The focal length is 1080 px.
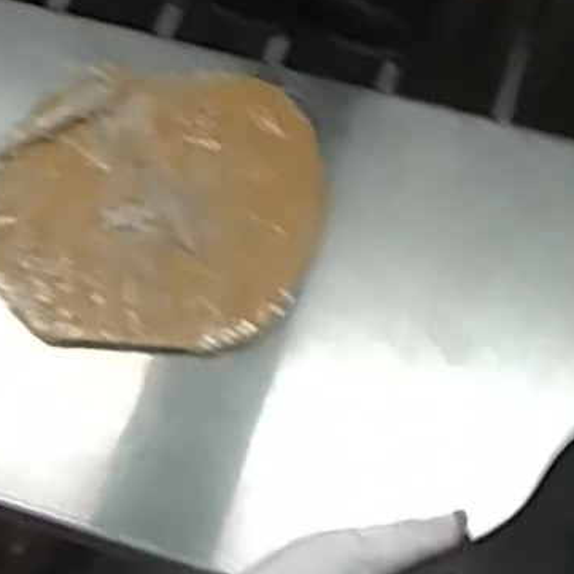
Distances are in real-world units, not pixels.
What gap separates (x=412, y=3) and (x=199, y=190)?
0.171m

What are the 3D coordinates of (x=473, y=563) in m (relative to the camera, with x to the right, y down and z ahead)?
(0.069, 0.102, 0.396)

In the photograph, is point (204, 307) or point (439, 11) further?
point (439, 11)

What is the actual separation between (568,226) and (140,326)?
0.674ft

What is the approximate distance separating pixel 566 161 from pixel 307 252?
137 mm

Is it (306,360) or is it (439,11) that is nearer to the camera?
(306,360)

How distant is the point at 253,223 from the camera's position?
1.645 ft

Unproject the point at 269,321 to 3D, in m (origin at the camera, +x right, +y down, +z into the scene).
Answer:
(-0.007, 0.016, 0.494)

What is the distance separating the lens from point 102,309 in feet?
1.631

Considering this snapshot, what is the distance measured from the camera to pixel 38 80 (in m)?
0.578

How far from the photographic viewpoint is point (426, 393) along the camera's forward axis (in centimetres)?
48.7

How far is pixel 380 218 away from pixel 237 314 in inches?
3.17

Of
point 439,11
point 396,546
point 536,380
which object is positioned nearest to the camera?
point 396,546

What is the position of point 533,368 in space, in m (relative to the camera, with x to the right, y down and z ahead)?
(0.112, 0.037, 0.485)

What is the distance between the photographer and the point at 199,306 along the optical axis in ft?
1.612

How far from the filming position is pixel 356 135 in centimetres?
51.9

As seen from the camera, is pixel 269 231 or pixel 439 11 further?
pixel 439 11

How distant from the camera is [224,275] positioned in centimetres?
49.3

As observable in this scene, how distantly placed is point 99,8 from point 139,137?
0.428ft

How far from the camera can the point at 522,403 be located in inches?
18.91

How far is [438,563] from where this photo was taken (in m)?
0.393

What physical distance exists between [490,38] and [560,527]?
27.8cm

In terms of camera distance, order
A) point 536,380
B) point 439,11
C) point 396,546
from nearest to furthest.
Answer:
point 396,546, point 536,380, point 439,11
